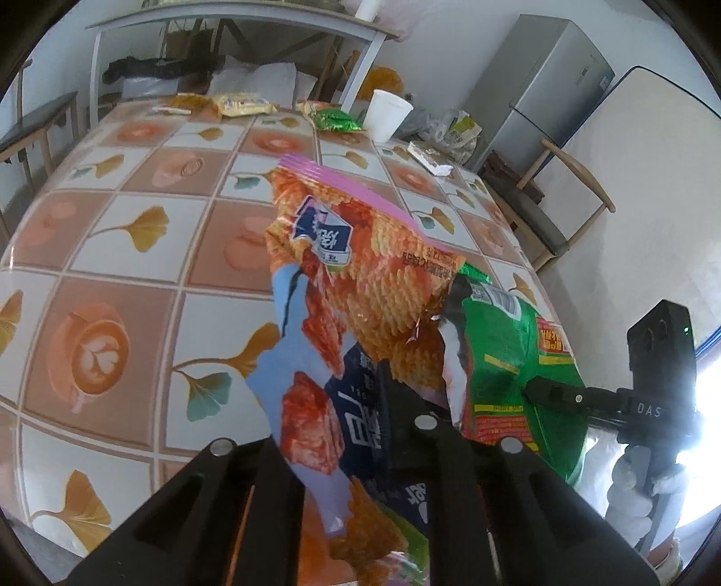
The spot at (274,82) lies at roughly 97.2 cm from the camera.
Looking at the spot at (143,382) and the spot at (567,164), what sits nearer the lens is the spot at (143,382).
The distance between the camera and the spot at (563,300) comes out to 115.2 cm.
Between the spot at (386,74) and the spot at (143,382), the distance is 189.7 cm.
